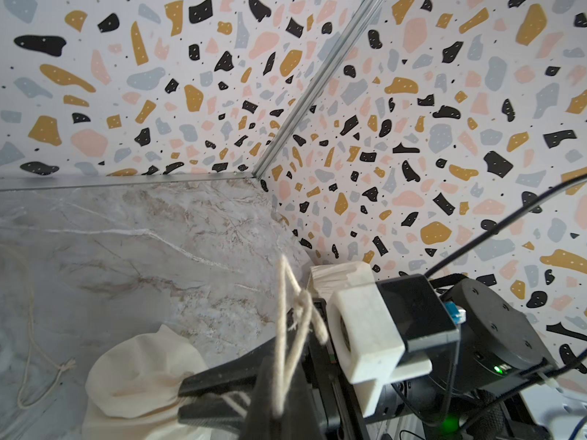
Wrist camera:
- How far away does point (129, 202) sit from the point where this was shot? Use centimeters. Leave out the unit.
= 48.0
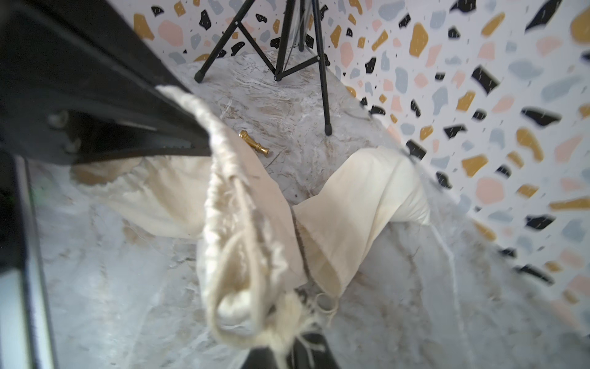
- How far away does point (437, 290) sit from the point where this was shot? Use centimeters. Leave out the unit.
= 37.8
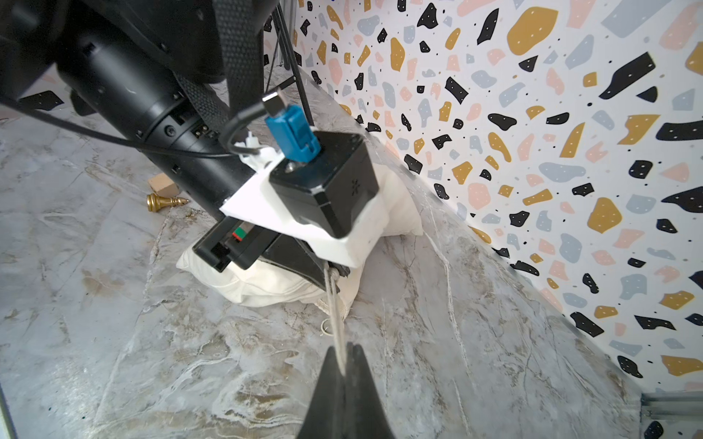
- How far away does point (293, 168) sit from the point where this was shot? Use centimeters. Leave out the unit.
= 9.0
